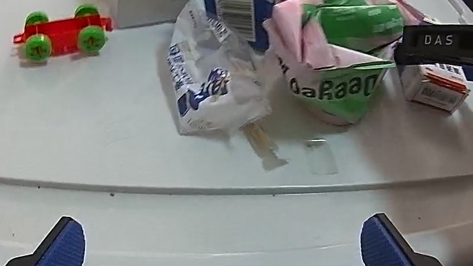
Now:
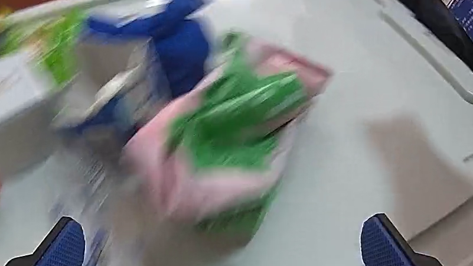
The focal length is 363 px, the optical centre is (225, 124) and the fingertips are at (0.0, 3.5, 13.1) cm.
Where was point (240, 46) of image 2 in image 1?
out of view
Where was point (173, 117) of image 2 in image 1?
[305, 3]
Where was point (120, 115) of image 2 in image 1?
out of view
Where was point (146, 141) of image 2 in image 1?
[286, 9]
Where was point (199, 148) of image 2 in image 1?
[326, 30]
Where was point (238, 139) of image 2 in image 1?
[348, 37]
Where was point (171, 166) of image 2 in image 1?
[307, 31]
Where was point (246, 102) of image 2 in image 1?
[360, 11]
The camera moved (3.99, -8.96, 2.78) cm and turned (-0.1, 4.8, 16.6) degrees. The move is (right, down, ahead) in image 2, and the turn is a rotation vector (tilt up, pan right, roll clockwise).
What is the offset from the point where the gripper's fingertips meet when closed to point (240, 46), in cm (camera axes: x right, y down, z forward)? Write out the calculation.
In image 1: out of view, so can't triangulate
Estimated depth: about 25.1 cm
Right of the camera = (x - centre x) * depth / focal length = (240 - 225) * 25.1 / 363 = 1.0 cm
Down from the camera = (y - centre y) * depth / focal length = (46 - 124) * 25.1 / 363 = -5.4 cm
Offset = (right, down, depth) - fingertips = (1.0, -5.4, 25.1) - (0.0, 3.5, 13.1) = (1.0, -8.9, 12.0) cm
Would closing now pinch that exact spot? no
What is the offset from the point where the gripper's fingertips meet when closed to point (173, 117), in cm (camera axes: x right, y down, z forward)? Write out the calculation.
In image 1: (305, 3)
Lens distortion: too large to triangulate
Estimated depth: about 19.3 cm
Right of the camera = (x - centre x) * depth / focal length = (173 - 225) * 19.3 / 363 = -2.8 cm
Down from the camera = (y - centre y) * depth / focal length = (117 - 124) * 19.3 / 363 = -0.4 cm
Offset = (right, down, depth) - fingertips = (-2.8, -0.4, 19.3) - (0.0, 3.5, 13.1) = (-2.8, -3.9, 6.2) cm
Would closing now pinch that exact spot? no
